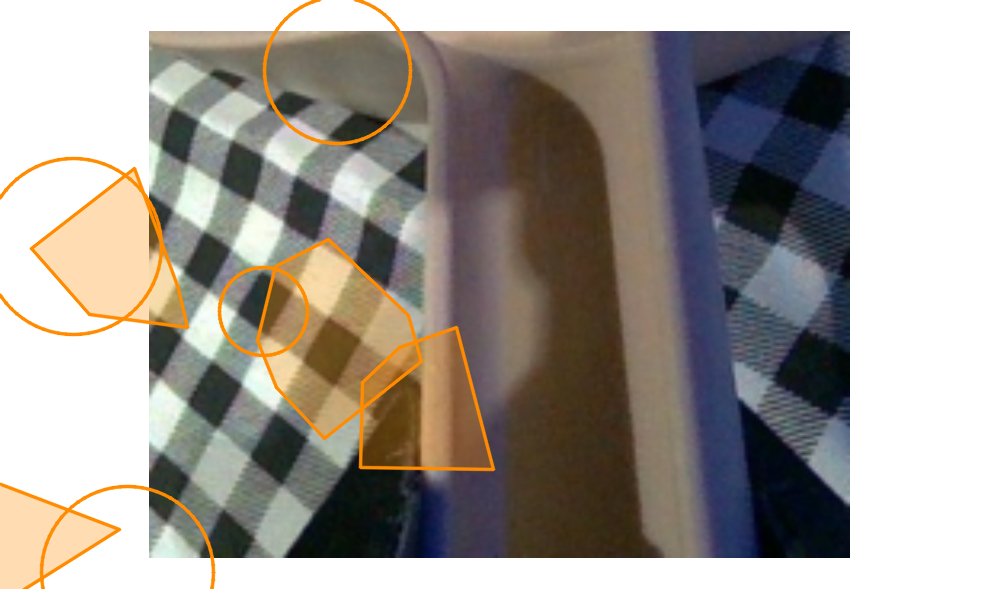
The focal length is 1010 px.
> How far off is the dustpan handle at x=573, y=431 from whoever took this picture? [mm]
101
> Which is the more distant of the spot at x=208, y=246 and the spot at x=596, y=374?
spot at x=208, y=246
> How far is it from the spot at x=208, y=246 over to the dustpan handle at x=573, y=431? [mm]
133
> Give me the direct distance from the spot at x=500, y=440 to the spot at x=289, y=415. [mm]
102
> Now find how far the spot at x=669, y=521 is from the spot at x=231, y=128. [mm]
156
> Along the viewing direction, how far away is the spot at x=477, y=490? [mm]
92
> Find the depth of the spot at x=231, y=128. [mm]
214
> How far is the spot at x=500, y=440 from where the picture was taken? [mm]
98
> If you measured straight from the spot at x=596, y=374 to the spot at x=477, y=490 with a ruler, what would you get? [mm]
18
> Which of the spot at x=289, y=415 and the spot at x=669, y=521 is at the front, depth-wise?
spot at x=669, y=521
